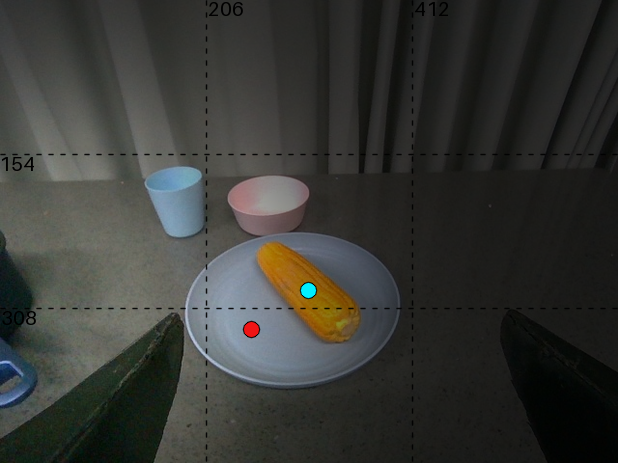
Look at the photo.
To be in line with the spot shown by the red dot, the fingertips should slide 68 mm to the left.
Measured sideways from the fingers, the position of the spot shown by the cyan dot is 9 mm to the left.
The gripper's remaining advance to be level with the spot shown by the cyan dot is 232 mm.
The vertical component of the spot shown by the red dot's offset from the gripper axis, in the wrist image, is 214 mm down.
